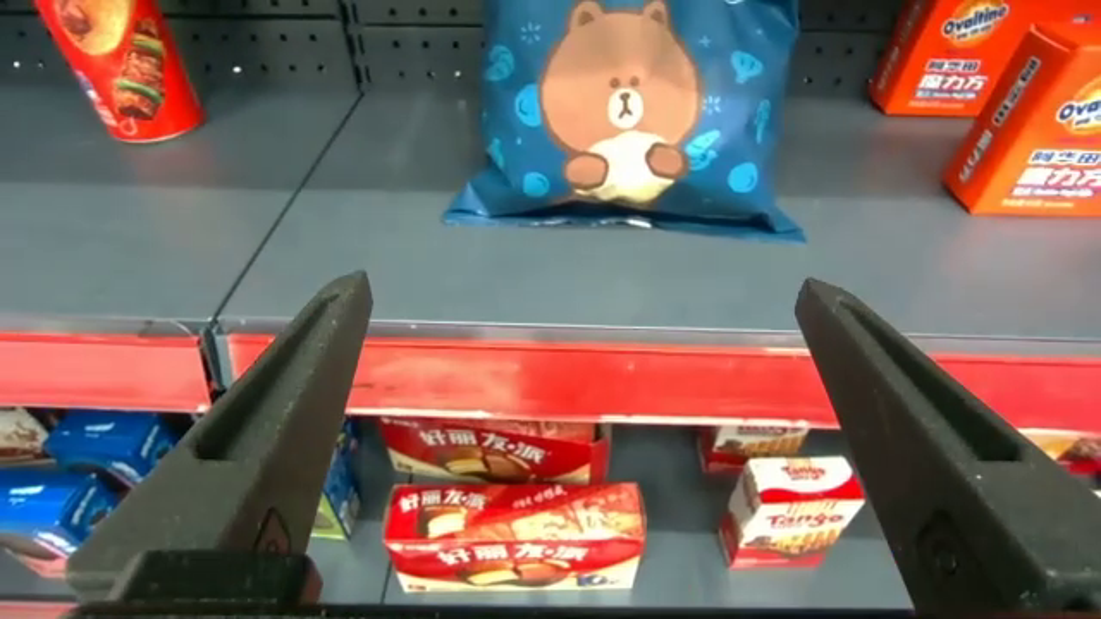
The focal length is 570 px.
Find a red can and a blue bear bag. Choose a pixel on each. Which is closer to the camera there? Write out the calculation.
Red can: pixel (112, 35), depth ≈ 36.7 cm
Blue bear bag: pixel (632, 85), depth ≈ 30.2 cm
Comparison: 30.2 < 36.7
Closer to the camera: blue bear bag
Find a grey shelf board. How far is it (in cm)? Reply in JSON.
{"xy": [135, 220], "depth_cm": 34.6}
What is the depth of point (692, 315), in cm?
28.3
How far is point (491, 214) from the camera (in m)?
0.343
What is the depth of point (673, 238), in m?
0.332
